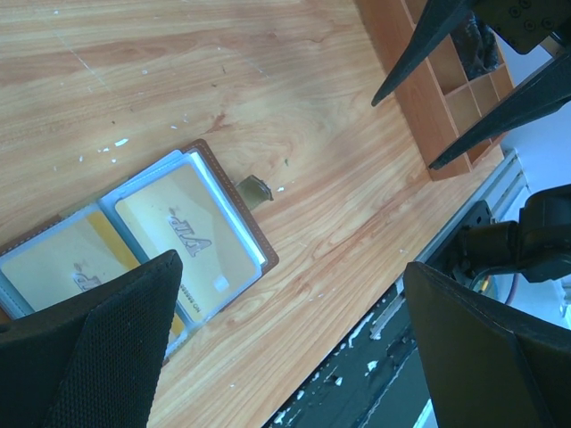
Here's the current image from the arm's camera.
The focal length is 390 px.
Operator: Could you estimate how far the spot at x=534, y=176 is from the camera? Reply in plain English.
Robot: Approximately 0.691m.
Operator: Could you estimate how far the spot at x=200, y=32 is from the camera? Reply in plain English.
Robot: Approximately 0.295m.
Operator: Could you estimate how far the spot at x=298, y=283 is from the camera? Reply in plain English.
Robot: Approximately 0.309m.
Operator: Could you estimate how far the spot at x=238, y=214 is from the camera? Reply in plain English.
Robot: Approximately 0.262m.
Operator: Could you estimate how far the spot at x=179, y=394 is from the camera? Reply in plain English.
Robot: Approximately 0.234m.
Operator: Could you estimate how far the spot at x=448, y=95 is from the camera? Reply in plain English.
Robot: Approximately 0.436m.
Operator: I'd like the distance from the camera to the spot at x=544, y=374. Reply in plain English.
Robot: It's 0.064m away.
